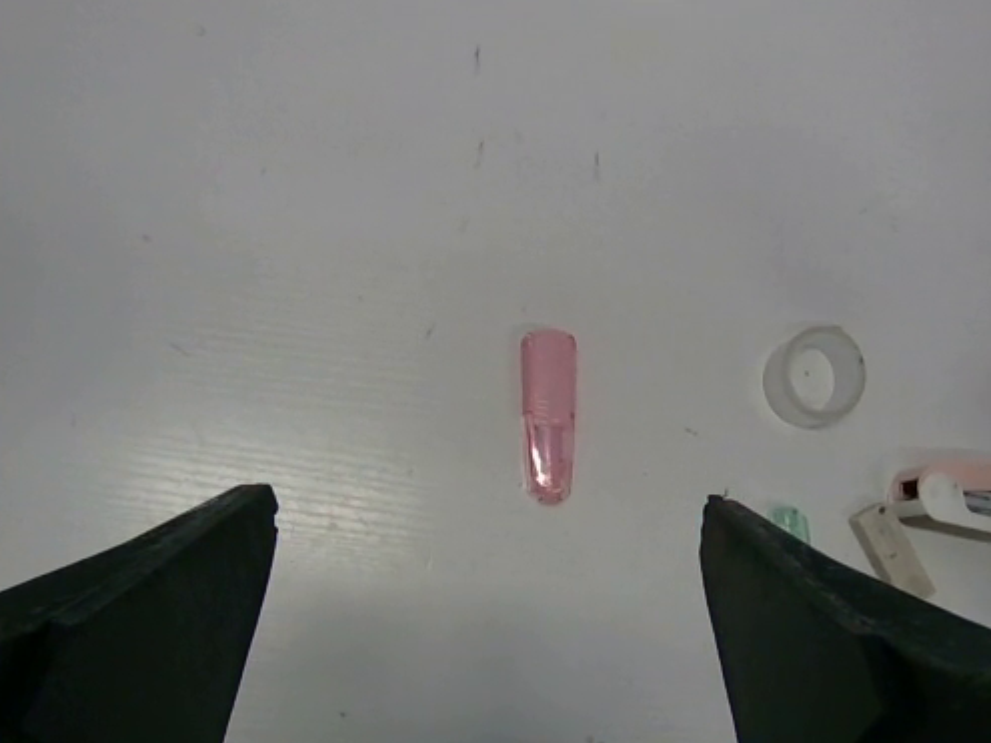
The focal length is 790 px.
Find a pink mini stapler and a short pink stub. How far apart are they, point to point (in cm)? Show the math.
Pink mini stapler: at (947, 495), depth ~ 40.0 cm
Short pink stub: at (547, 349), depth ~ 38.8 cm
Offset in the image plane ~ 21.9 cm
Depth offset = 40.0 - 38.8 = 1.2 cm
Total distance = sqrt(offset in the image plane**2 + depth offset**2) = sqrt(21.9**2 + 1.2**2) = 21.9 cm
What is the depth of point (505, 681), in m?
0.36
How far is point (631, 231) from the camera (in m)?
0.42
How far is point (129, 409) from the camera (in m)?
0.35
